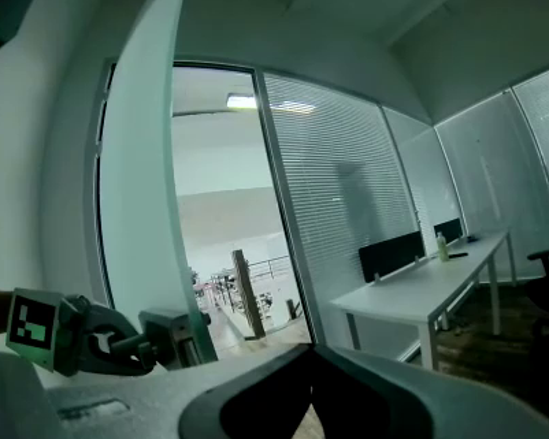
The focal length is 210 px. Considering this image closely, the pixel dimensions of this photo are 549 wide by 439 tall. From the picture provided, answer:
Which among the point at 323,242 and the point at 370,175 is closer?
the point at 323,242

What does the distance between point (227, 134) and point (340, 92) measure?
1.990 metres

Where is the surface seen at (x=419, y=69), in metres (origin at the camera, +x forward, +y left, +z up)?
(2.098, -1.887, 2.167)

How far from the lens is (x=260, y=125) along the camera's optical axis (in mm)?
1229

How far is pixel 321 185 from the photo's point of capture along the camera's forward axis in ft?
4.121

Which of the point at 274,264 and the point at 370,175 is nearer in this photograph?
the point at 370,175

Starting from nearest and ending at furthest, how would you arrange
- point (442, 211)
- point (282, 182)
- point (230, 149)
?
point (282, 182) → point (442, 211) → point (230, 149)

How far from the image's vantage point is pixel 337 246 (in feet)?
3.937

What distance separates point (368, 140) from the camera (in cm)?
154.2

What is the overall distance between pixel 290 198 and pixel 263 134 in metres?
0.433

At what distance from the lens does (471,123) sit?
5.616ft

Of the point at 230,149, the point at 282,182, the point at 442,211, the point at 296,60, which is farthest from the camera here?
the point at 230,149

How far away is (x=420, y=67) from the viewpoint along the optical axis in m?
2.075

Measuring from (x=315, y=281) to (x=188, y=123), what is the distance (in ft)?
9.634

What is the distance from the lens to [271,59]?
1.324 metres

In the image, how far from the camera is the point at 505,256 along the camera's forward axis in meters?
1.456

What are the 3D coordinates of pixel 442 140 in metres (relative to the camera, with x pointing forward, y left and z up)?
(2.087, -2.146, 1.108)

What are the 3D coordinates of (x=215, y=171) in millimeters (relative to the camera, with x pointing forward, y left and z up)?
(2917, 833, 673)

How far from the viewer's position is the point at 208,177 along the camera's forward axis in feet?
9.408

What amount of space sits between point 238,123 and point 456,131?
311.3 centimetres

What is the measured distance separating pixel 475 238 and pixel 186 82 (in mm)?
3539

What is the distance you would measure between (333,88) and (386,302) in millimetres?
1626

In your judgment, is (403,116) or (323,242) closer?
(323,242)
